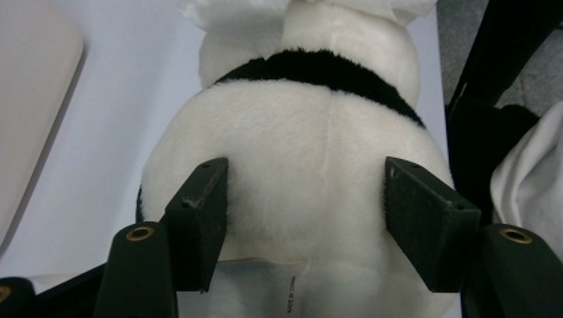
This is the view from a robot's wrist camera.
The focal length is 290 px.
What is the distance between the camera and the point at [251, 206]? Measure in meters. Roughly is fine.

0.10 m

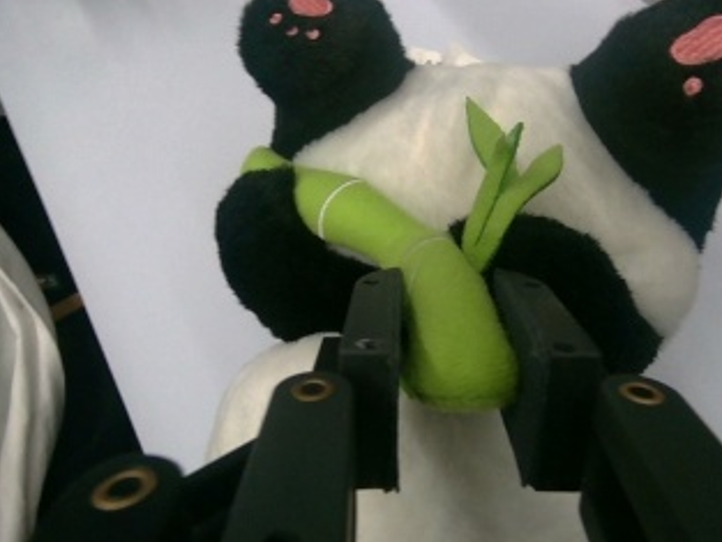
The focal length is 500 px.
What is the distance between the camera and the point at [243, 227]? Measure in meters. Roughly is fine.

0.15 m

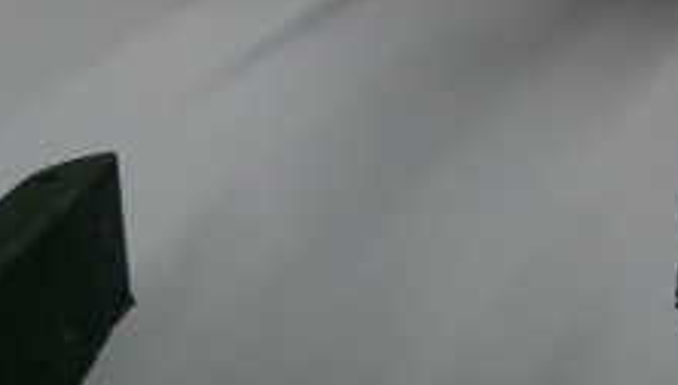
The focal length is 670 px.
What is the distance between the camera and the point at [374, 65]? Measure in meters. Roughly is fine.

0.20 m

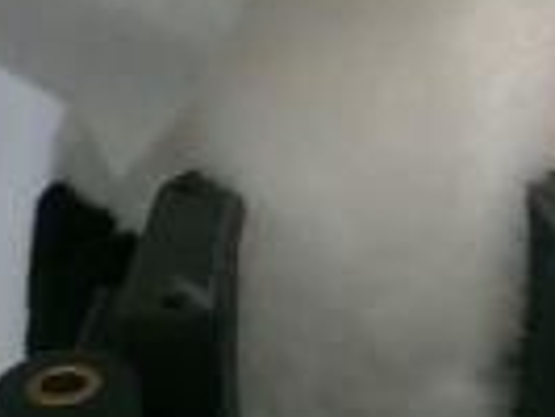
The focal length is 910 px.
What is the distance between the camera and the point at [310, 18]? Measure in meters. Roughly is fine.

0.12 m

